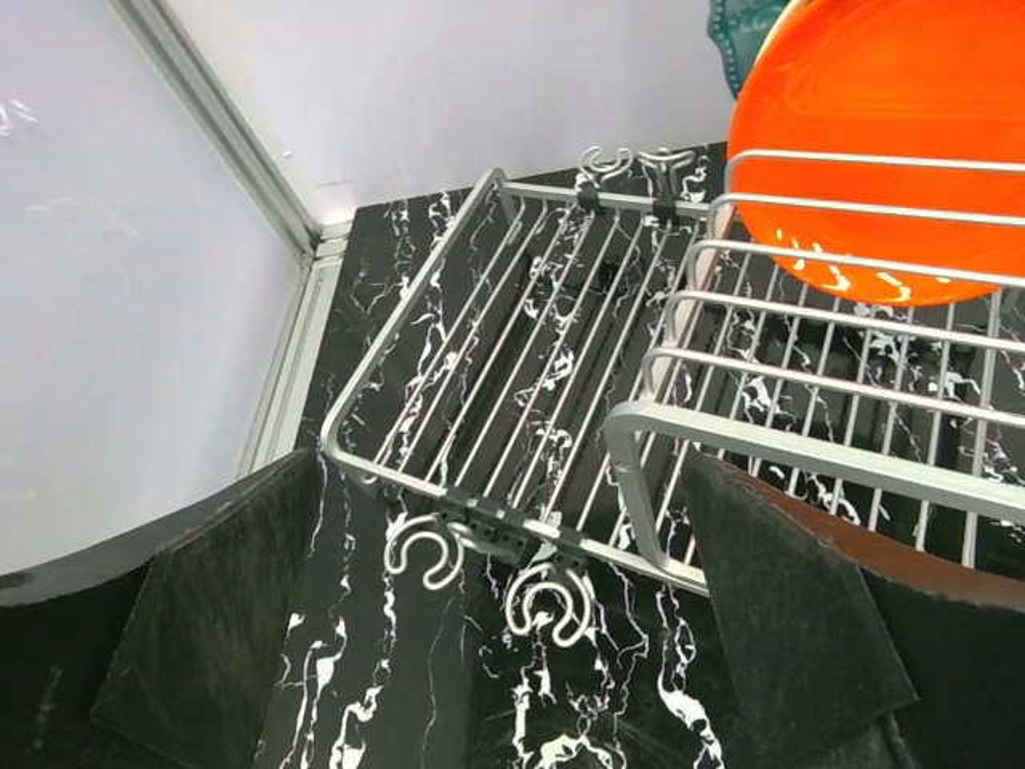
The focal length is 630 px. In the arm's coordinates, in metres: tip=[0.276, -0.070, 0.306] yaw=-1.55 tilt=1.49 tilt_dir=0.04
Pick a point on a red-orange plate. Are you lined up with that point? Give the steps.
Red-orange plate: pixel (920, 79)
Going straight down, the gripper lands at: (626, 692)
Offset right in the picture ≈ 0.167 m
Offset up in the picture ≈ 0.191 m
Picture right, in the arm's axes = (cos(yaw), sin(yaw)) = (cos(-1.55), sin(-1.55)) = (0.021, -1.000)
Picture up, in the arm's axes = (-sin(yaw), cos(yaw)) = (1.000, 0.021)
Move = offset right * picture right + offset up * picture up = 0.167 * (0.021, -1.000) + 0.191 * (1.000, 0.021) = (0.195, -0.163) m
Goal = tip + move = (0.276, -0.070) + (0.195, -0.163) = (0.471, -0.233) m
Length of the move = sqrt(0.195^2 + (-0.163)^2) = 0.254 m
Lined up (within 0.02 m)? 0.254 >= 0.02, so no
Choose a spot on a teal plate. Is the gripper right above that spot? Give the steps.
Teal plate: pixel (742, 31)
Going straight down, the gripper lands at: (626, 692)
Offset right in the picture ≈ 0.105 m
Offset up in the picture ≈ 0.245 m
Picture right, in the arm's axes = (cos(yaw), sin(yaw)) = (cos(-1.55), sin(-1.55)) = (0.021, -1.000)
Picture up, in the arm's axes = (-sin(yaw), cos(yaw)) = (1.000, 0.021)
Move = offset right * picture right + offset up * picture up = 0.105 * (0.021, -1.000) + 0.245 * (1.000, 0.021) = (0.247, -0.100) m
Goal = tip + move = (0.276, -0.070) + (0.247, -0.100) = (0.523, -0.170) m
Length of the move = sqrt(0.247^2 + (-0.100)^2) = 0.266 m
Lined up (within 0.02 m)? 0.266 >= 0.02, so no
